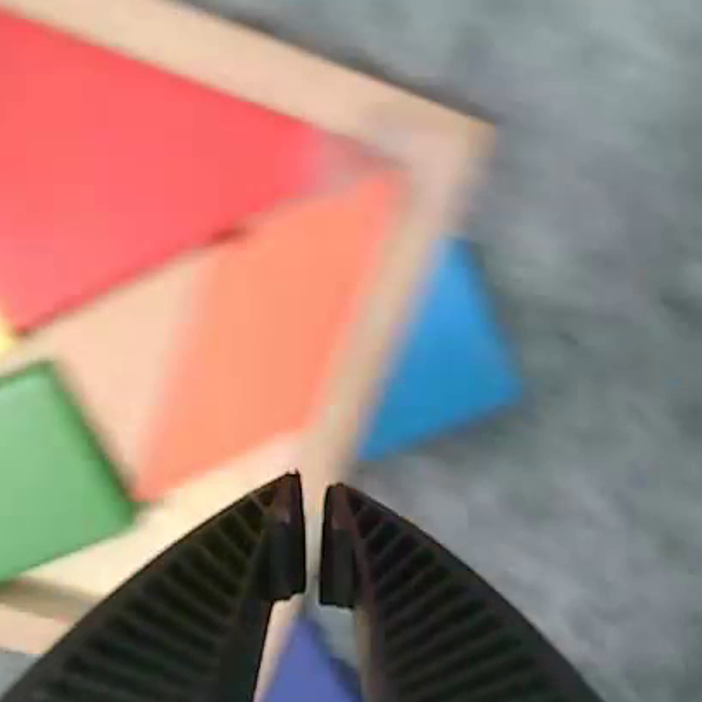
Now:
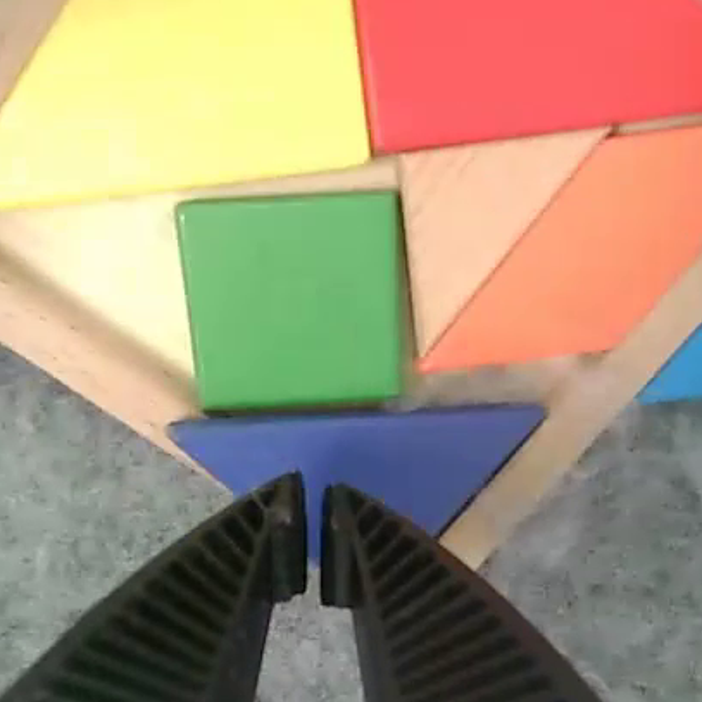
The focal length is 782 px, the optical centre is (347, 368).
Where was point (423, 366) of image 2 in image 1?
[142, 494]
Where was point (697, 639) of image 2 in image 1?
hidden
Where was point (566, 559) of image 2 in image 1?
hidden
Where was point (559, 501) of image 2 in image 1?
hidden
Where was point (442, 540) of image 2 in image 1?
hidden
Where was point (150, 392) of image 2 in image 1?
out of view
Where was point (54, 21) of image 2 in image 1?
out of view
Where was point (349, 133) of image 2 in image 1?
out of view
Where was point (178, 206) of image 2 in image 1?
out of view
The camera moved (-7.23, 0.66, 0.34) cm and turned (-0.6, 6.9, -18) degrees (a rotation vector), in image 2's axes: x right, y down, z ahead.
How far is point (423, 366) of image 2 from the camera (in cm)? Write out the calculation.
Same point in image 1: (142, 494)
Lens distortion: small
Corrected for the turn = (142, 494) rotated by (0.6, -6.9, 18) degrees = (10, 403)
Shift in x = 10 − 423 = -413 px
Pixels from centre = 10 − 347 = -337 px
Depth = (focal length × move right − pixels from centre × move ahead) / shift = (782 × (-7.23) − (-337) × 0.34) / (-413) = (-5653.86 − (-114.58)) / (-413) = -5539.28 / (-413) = 13.4 cm
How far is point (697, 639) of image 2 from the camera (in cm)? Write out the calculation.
Same point in image 1: hidden, so can't triangulate
Depth by eye ≈ 16.6 cm
